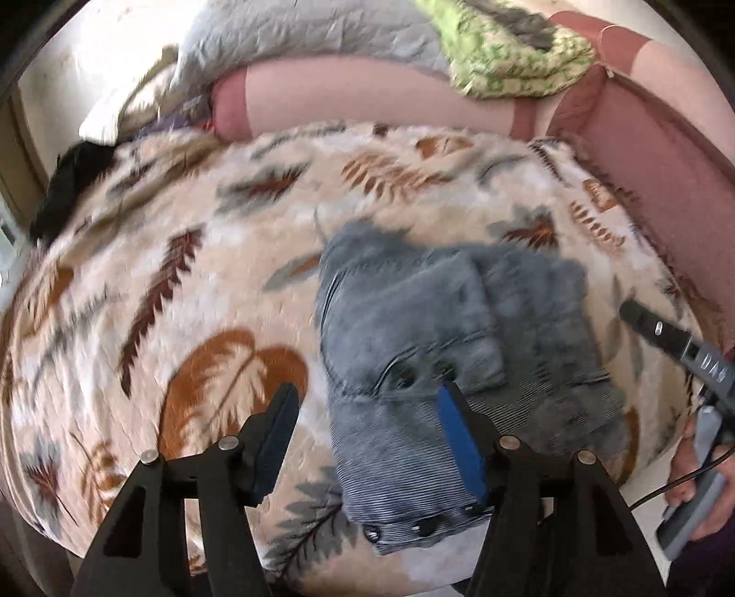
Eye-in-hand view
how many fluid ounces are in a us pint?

there are 16 fluid ounces in a us pint.

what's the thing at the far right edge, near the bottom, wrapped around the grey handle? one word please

hand

Of the folded pants located at [432, 368] and the leaf-patterned blanket located at [193, 275], which one is farther from the camera?

The leaf-patterned blanket.

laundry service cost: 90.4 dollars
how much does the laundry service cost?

the laundry service costs 90.4 dollars.

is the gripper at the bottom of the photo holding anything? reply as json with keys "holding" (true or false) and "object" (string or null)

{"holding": false, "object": null}

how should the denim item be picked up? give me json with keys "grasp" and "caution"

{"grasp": "pinch a thick fold or edge of the denim and lift slowly", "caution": "avoid grabbing the cover underneath along with it"}

